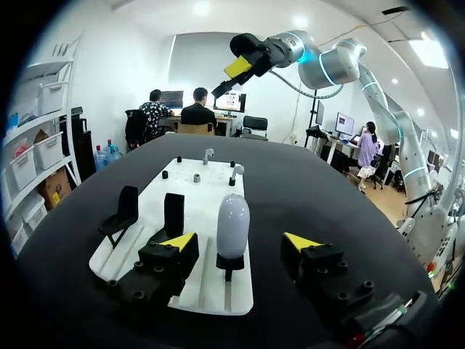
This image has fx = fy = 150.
**how wide the case near (233, 225) is?
1. 1 cm
2. 2 cm**
2.

